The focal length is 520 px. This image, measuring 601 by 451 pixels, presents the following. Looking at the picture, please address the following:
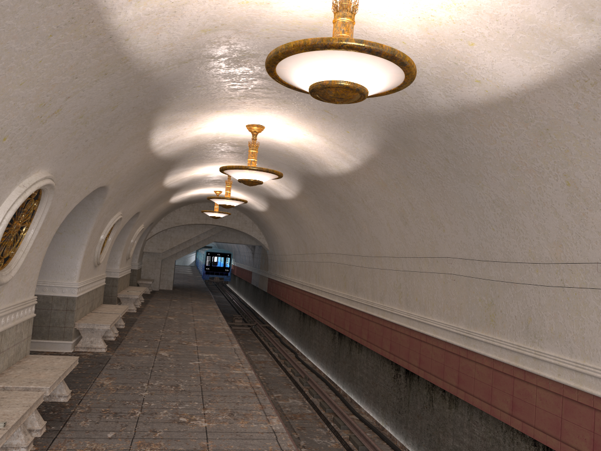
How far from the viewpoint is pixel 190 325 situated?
13.5 meters

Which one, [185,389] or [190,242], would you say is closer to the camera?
[185,389]

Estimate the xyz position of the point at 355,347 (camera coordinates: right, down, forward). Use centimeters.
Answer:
(123, 271, 1151)

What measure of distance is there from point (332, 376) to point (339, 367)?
0.62 metres

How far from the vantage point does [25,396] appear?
485 centimetres

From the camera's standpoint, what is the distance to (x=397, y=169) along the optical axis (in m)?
7.30

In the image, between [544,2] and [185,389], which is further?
[185,389]

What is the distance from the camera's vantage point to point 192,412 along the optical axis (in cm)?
639

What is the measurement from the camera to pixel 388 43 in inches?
181

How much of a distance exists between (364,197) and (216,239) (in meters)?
16.4

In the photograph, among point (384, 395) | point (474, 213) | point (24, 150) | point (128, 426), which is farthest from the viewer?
point (384, 395)

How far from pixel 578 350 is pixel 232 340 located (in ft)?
26.7

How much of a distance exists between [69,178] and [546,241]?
526 centimetres

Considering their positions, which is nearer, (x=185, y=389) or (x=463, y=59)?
(x=463, y=59)

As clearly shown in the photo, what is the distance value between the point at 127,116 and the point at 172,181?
7165 millimetres

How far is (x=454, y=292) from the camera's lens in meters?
7.27

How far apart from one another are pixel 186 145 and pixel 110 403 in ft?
14.5

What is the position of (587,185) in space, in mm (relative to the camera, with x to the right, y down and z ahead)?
(2430, -336, 4411)

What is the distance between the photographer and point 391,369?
951 centimetres

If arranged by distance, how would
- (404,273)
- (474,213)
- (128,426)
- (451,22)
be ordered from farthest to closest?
(404,273) > (474,213) > (128,426) > (451,22)

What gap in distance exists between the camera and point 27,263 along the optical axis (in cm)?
605

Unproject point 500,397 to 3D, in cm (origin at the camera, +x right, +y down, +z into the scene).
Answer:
(236, 203, 614)

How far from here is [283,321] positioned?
1969 centimetres
